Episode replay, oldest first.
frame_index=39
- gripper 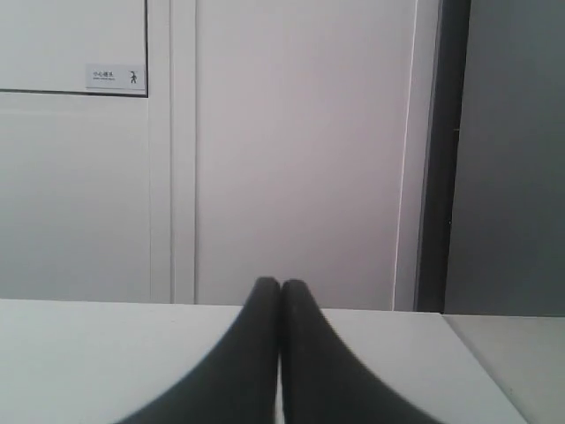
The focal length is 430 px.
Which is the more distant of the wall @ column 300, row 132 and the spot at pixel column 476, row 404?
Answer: The wall @ column 300, row 132.
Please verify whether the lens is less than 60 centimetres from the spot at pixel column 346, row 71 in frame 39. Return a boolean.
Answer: False
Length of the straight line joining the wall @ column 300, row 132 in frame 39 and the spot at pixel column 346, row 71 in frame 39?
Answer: 17.5 centimetres.
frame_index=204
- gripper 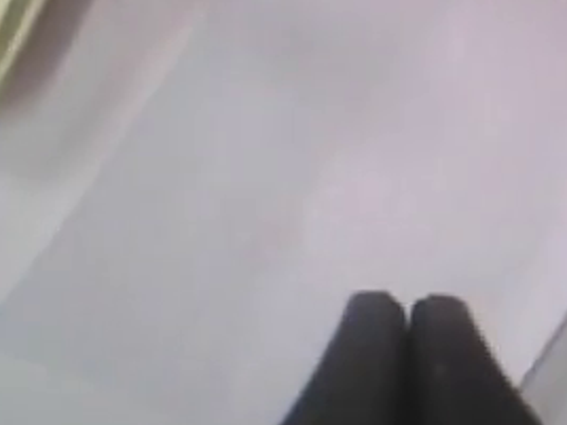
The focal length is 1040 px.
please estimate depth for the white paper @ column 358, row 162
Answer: 23.5 centimetres.
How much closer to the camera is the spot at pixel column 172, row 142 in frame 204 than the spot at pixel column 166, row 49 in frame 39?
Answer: 78.2 centimetres.
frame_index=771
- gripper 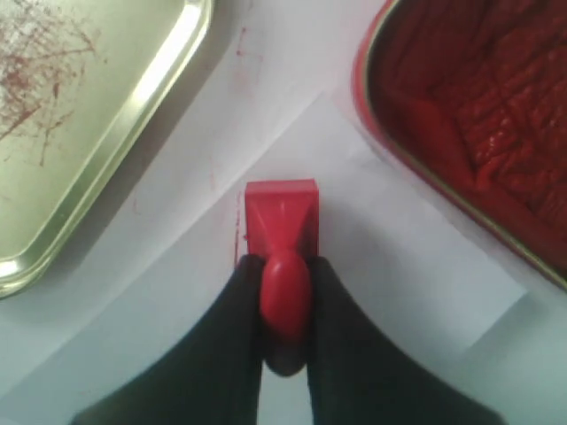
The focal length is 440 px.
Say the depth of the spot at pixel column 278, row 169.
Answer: 14.7 centimetres.
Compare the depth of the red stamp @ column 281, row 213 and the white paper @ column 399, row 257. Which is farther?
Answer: The white paper.
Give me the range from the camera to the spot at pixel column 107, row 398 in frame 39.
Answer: 49.5 centimetres.
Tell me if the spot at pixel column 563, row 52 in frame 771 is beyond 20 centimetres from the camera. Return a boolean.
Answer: False
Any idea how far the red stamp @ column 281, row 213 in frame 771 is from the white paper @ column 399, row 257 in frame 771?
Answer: 6.2 centimetres.
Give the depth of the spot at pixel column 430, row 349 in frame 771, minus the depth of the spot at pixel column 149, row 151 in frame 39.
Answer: -89.5 centimetres.
